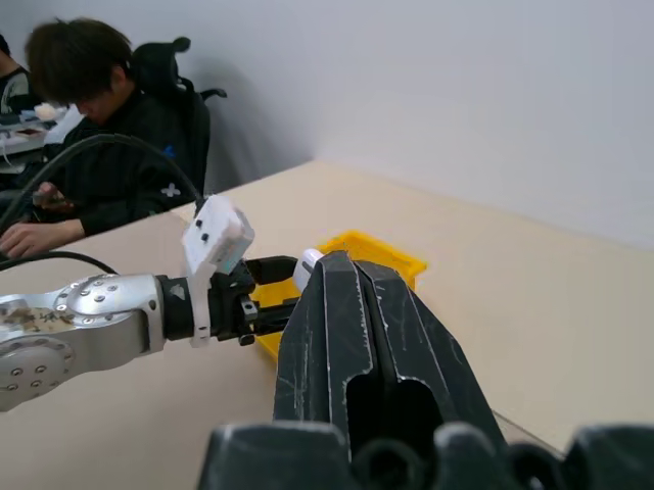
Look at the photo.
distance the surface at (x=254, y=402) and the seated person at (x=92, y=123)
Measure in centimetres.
Around 93.2 centimetres
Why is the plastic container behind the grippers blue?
The container is actually yellow, not blue.
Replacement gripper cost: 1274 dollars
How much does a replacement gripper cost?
1274 dollars
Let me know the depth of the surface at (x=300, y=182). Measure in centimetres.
Around 91.2 centimetres
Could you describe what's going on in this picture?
Two robot grippers meet over a pale tabletop, with a small white object at their tips and a yellow plastic container just behind. In the background on the left, a dark-haired person in black sits looking down, and another person is partly visible at the edge. A plain light wall fills the rest of the view.
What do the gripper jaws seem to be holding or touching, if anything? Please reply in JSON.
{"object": "small white rounded object", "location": "at the tips of the black jaws, where the two grippers meet", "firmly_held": "unclear"}
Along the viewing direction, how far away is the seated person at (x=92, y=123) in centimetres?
Around 100.6 centimetres
